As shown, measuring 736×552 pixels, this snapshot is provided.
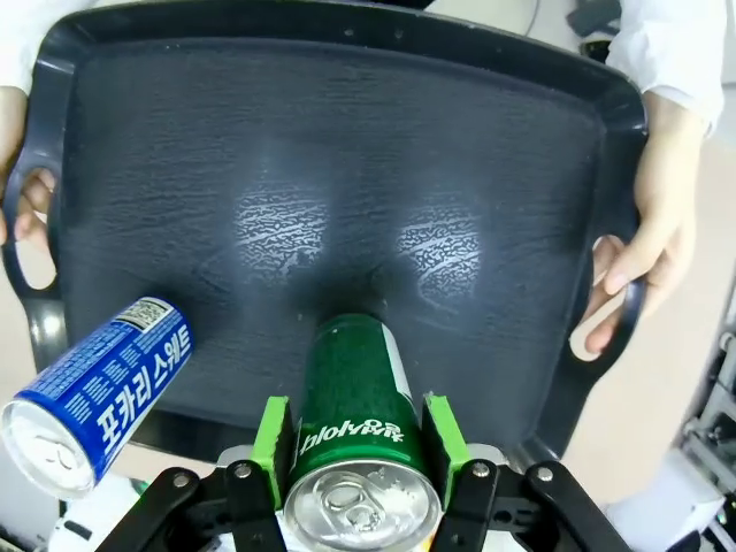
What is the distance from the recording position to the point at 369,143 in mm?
252

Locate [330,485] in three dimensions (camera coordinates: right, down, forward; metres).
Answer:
(-0.012, 0.061, 0.118)

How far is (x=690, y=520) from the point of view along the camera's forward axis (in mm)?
1217

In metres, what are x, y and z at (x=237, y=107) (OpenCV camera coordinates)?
(-0.083, -0.114, 0.240)

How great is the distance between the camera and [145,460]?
51.7 centimetres

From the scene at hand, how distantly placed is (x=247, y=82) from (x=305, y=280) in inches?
5.33

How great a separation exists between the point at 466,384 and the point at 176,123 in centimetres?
27.5

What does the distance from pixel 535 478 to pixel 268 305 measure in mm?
211

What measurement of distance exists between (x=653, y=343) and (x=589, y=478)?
241mm

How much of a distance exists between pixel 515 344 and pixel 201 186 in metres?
0.25

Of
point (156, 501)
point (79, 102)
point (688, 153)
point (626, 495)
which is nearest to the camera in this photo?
point (156, 501)

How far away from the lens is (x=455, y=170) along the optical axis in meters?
0.26

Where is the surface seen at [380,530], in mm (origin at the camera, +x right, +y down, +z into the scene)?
(4, 78, 119)

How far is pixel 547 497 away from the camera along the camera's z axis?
0.10 metres

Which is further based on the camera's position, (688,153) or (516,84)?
(516,84)

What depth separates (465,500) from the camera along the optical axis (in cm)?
10.2

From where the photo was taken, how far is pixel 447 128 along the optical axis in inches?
9.88

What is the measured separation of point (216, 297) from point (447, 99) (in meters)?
0.20

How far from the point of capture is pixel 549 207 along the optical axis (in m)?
0.27

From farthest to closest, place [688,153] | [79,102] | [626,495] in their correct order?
[626,495] → [79,102] → [688,153]

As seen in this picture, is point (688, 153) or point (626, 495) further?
point (626, 495)

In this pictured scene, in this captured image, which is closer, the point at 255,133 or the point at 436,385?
the point at 255,133

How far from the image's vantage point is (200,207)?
257mm
